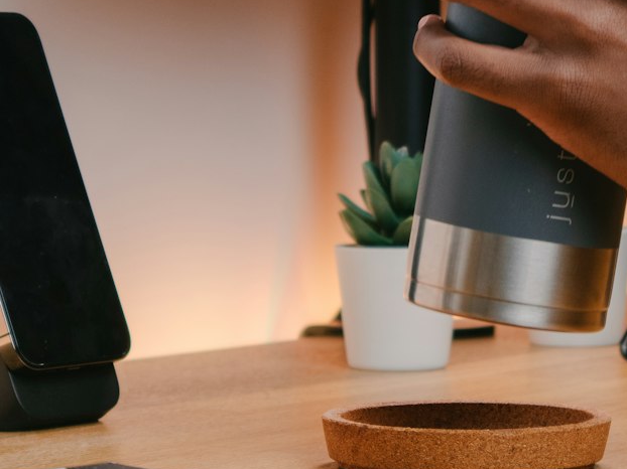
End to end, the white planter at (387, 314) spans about 74 millimetres.
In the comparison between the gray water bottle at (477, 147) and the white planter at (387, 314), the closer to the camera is the gray water bottle.
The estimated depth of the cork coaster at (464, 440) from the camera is 905 millimetres.
